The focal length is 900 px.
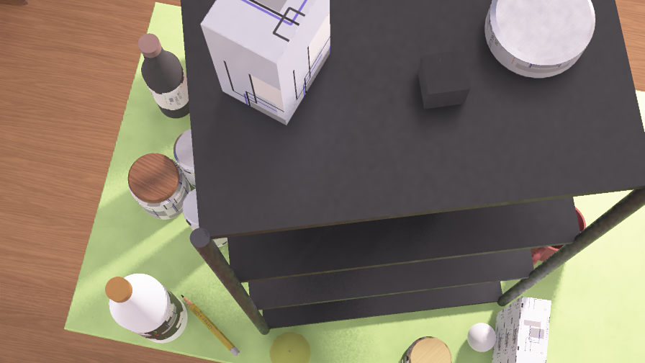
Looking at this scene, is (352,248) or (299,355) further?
(299,355)

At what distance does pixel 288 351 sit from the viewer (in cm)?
129.8

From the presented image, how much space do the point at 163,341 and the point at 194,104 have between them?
688mm

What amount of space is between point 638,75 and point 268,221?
1830 mm

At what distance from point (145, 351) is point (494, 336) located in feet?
3.49

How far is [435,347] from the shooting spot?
1223 mm

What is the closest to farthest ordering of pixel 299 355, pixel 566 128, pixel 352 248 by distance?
pixel 566 128, pixel 352 248, pixel 299 355

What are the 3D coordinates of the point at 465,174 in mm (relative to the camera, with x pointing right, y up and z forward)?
(115, 6, 724)

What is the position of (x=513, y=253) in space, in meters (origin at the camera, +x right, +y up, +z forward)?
(0.248, -0.094, 1.161)

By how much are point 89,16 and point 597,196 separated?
1488 mm

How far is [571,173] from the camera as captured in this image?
72.3 centimetres

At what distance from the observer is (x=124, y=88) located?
2312mm

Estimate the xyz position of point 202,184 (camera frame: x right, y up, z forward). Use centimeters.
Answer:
(-9.7, -0.3, 72.4)

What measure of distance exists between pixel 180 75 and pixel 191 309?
356 millimetres

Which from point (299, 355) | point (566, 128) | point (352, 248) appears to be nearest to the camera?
point (566, 128)

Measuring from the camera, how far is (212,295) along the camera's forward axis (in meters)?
1.39

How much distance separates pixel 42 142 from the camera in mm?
2277

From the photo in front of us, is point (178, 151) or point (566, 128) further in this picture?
point (178, 151)

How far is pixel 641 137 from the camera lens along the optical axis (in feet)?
2.40

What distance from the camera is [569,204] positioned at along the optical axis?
3.107 feet

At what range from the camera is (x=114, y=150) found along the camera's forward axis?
1.45 metres

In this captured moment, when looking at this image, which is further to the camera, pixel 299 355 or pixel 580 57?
pixel 299 355

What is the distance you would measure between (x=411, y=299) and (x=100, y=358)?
1.04 meters
